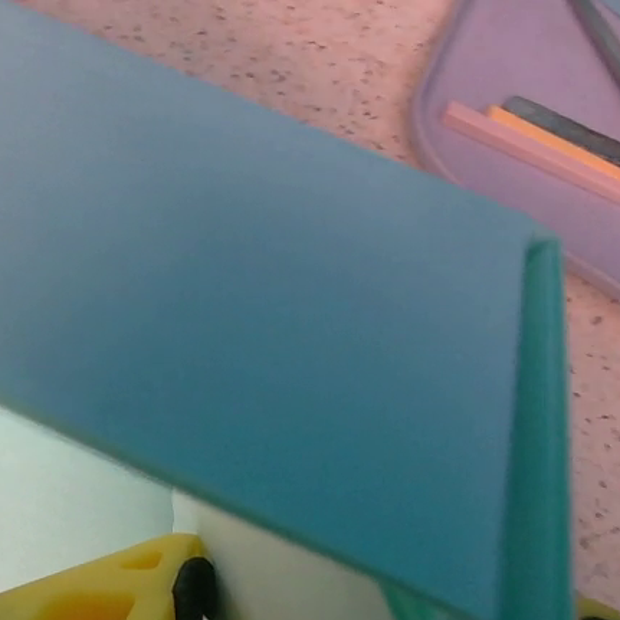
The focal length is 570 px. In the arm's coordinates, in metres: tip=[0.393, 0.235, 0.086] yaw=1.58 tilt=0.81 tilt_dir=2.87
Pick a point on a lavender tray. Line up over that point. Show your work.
Lavender tray: pixel (505, 49)
Going straight down, the gripper lands at: (205, 549)
Error right in the picture ≈ 0.123 m
Error up in the picture ≈ 0.202 m
Picture right, in the arm's axes = (cos(yaw), sin(yaw)) = (cos(1.58), sin(1.58)) = (-0.009, 1.000)
Picture up, in the arm's axes = (-sin(yaw), cos(yaw)) = (-1.000, -0.009)
Move = error right * picture right + error up * picture up = 0.123 * (-0.009, 1.000) + 0.202 * (-1.000, -0.009) = (-0.203, 0.121) m
Target = tip + move = (0.393, 0.235) + (-0.203, 0.121) = (0.190, 0.356) m
Distance to move = sqrt((-0.203)^2 + 0.121^2) = 0.236 m
Lined up to begin with (within 0.02 m)? 0.236 >= 0.02, so no
